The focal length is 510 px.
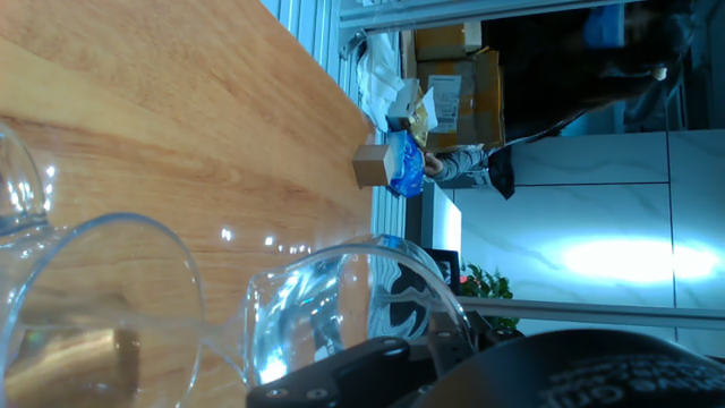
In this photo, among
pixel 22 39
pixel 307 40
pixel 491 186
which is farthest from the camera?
pixel 491 186

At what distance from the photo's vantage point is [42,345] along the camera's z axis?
0.942 ft

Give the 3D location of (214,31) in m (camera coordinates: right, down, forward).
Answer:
(-0.135, -0.153, 0.449)

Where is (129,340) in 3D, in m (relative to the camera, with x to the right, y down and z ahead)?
(-0.163, 0.091, 0.350)

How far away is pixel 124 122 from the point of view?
1.146ft

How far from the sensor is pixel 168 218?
0.391 m

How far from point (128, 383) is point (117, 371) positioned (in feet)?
0.048

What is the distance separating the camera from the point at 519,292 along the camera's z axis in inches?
142.34

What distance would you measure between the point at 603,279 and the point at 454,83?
110.22 inches

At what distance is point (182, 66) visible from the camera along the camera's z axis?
408 millimetres

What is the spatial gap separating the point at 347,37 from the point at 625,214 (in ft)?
11.008

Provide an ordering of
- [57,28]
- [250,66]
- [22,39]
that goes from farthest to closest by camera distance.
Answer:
[250,66] → [57,28] → [22,39]

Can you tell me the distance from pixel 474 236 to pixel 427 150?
267.6 centimetres

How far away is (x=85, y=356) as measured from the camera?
1.035 feet

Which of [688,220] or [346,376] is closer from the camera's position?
[346,376]

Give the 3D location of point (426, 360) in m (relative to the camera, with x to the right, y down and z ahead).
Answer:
(0.015, 0.040, 0.133)

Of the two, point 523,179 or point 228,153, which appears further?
point 523,179

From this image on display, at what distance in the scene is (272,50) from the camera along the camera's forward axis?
0.549m

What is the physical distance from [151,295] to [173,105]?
144mm

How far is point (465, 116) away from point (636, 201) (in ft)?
9.440

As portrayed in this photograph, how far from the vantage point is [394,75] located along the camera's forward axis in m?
0.909

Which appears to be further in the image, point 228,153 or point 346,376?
point 228,153

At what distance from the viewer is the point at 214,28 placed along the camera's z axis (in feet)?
1.472
